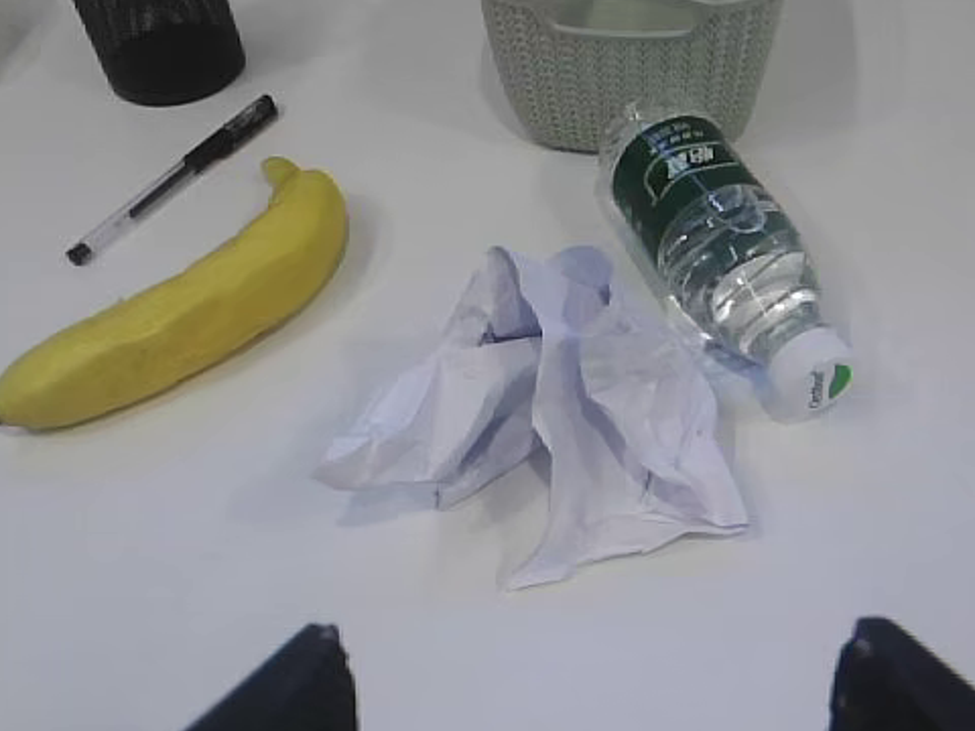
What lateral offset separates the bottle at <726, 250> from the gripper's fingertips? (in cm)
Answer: right: 6.3
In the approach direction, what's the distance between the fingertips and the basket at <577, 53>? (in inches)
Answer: 16.1
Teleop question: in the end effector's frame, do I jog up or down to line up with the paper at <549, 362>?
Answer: down
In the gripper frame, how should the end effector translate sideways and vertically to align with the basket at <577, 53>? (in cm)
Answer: right: 0.3, up: 4.4
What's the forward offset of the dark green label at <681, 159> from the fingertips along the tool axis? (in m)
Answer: 0.349
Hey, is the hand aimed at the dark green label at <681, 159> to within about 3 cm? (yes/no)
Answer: No
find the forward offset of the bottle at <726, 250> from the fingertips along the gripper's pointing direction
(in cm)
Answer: 30.9
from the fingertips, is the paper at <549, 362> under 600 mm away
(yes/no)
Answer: Yes
